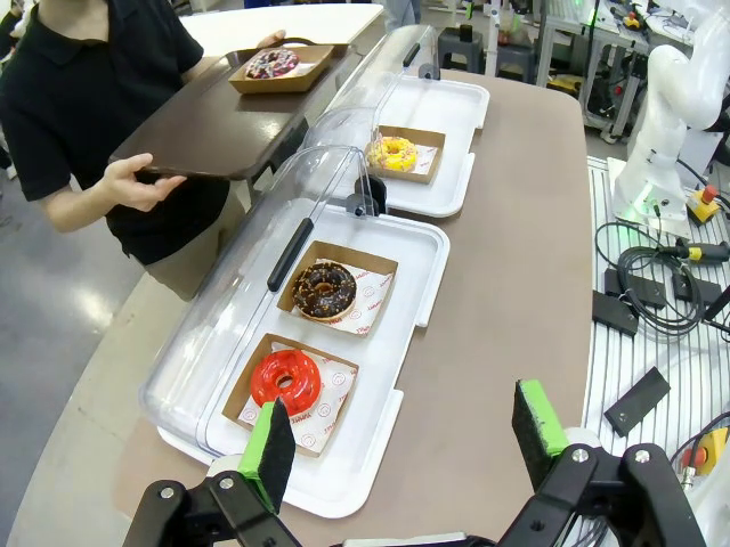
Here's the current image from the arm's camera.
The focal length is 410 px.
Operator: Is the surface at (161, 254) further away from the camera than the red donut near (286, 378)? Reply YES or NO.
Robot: YES
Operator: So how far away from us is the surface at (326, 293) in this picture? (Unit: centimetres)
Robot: About 59 centimetres
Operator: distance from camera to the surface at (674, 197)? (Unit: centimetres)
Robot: About 79 centimetres
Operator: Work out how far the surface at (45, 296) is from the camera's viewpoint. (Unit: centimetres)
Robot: About 176 centimetres
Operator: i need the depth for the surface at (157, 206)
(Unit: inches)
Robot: About 28 inches
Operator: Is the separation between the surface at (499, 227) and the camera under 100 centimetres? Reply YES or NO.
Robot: YES
